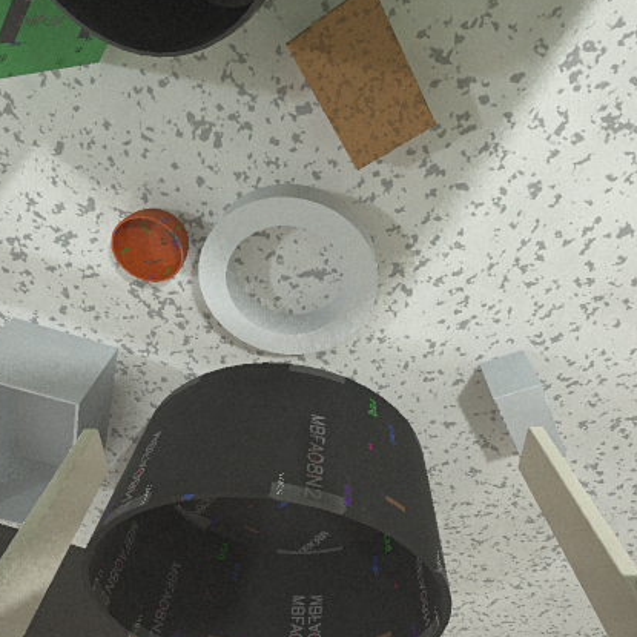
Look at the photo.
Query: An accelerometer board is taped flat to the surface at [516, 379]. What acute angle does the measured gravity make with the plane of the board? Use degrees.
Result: 0 deg
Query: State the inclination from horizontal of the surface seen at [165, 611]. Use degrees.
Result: 90 deg
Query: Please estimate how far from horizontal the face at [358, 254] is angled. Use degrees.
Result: 0 deg
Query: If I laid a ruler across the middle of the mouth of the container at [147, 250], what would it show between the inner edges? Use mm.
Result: 42 millimetres
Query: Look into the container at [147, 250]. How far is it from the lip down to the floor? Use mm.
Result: 17 millimetres
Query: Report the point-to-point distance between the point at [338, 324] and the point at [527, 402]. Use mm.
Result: 135 millimetres
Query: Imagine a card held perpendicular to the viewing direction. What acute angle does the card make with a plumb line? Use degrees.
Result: 56 deg
